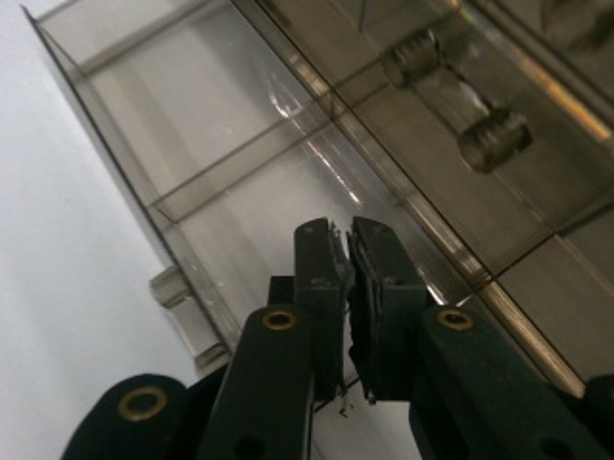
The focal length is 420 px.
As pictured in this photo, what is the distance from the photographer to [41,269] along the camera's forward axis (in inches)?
5.32

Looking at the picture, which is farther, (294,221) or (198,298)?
(294,221)

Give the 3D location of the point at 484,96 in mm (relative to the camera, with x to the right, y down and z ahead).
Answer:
(36, -27, 85)

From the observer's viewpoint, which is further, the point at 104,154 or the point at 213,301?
the point at 104,154

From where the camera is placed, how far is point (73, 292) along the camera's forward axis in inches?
5.21

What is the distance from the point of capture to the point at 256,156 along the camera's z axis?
14.2 cm

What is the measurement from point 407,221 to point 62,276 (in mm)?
113

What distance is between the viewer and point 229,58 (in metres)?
0.16

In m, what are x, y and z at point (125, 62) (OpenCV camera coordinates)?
(-0.069, -0.064, 0.158)

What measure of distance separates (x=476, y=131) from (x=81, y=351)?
0.12 metres

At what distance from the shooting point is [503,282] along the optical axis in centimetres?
12.7

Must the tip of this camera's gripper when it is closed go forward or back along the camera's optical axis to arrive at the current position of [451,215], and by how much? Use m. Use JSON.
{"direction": "forward", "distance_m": 0.022}

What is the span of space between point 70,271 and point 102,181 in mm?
33

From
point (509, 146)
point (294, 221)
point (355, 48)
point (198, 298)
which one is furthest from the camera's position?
point (355, 48)

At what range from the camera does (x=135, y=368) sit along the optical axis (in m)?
0.12

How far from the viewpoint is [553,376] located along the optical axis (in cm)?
11.8

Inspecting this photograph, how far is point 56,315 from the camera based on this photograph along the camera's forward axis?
130 millimetres

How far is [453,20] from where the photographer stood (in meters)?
0.08

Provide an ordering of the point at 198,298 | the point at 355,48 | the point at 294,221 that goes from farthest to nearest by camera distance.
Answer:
the point at 355,48, the point at 294,221, the point at 198,298

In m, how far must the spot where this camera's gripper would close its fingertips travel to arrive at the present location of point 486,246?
0.05

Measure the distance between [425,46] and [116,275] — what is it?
0.11m

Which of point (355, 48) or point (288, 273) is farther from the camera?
point (355, 48)

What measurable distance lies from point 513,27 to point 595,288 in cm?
9.0

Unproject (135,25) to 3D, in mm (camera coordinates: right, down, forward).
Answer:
(-68, -81, 164)

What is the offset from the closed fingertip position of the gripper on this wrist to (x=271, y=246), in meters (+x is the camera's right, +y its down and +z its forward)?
(-0.020, -0.001, 0.022)

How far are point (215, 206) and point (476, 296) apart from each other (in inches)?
3.45

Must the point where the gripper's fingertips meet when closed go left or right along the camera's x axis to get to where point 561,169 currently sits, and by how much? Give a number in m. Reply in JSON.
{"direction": "right", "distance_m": 0.041}
